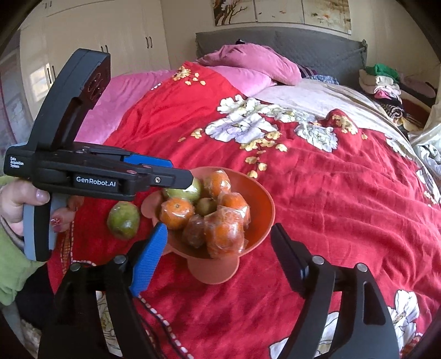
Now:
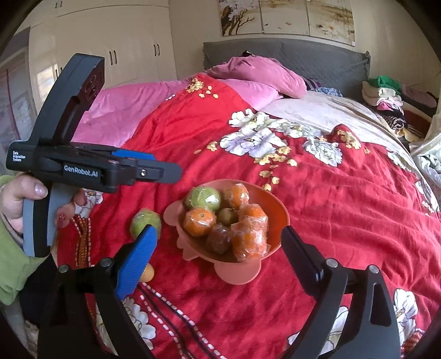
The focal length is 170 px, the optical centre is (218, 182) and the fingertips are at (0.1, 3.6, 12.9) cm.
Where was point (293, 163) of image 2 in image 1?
[283, 148]
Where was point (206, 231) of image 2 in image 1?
[182, 223]
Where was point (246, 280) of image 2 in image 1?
[221, 280]
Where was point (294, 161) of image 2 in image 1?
[284, 146]
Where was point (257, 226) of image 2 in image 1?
[231, 219]
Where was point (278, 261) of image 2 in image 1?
[261, 257]
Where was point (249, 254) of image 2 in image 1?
[222, 250]
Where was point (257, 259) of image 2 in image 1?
[232, 256]
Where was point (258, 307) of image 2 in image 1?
[236, 310]
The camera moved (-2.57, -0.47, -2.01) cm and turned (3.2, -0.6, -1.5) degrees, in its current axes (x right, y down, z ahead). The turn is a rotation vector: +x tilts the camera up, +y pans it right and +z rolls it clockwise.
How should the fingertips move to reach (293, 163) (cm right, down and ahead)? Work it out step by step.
Match in image 1: (283, 148)
Lens distortion: small
Without the rotation = (283, 148) rotated by (-3.2, 0.6, 1.5) degrees = (285, 159)
Shift in x = 285 − 293 = -8 px, too small to triangulate
Estimated depth ≈ 29.8 cm
Right of the camera ≈ 14.4 cm
Down from the camera ≈ -3.4 cm
Offset = (right, down, depth) − fingertips = (14.4, -3.4, 29.8) − (0.1, 3.6, 12.9) = (14.3, -7.0, 16.9) cm
Between the fingers? no
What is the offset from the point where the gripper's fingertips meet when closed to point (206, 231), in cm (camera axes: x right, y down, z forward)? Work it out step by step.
Match in image 1: (182, 223)
Lens distortion: small
Without the rotation = (182, 223) rotated by (-3.2, 0.6, 1.5) degrees = (182, 232)
Shift in x = 182 − 206 = -24 px
Pixels from centre = 182 − 218 = -36 px
Depth = (focal length × move right − pixels from centre × move ahead) ÷ shift = (170 × (-2.57) − (-36) × (-2.01)) ÷ (-24) = (-436.9 − 72.36) ÷ (-24) = -509.26 ÷ (-24) = 21.2 cm
Right of the camera ≈ -1.5 cm
Down from the camera ≈ 6.4 cm
Offset = (right, down, depth) − fingertips = (-1.5, 6.4, 21.2) − (0.1, 3.6, 12.9) = (-1.6, 2.8, 8.3) cm
Between the fingers? no
